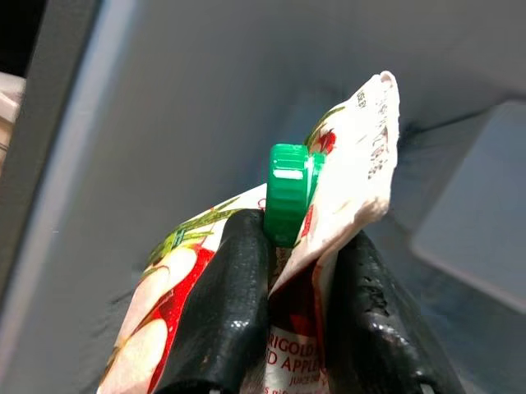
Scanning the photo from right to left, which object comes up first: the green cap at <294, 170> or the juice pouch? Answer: the green cap
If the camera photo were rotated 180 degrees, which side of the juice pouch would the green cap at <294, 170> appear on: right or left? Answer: left
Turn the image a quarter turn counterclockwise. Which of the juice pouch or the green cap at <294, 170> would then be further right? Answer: the juice pouch
